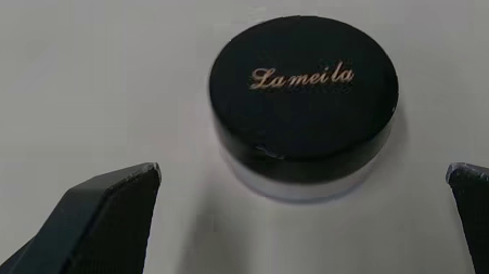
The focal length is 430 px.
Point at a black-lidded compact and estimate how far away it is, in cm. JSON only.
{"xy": [305, 86], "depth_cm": 11.8}
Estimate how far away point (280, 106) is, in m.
0.114
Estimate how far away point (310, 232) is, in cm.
12.3
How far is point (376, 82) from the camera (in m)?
0.118
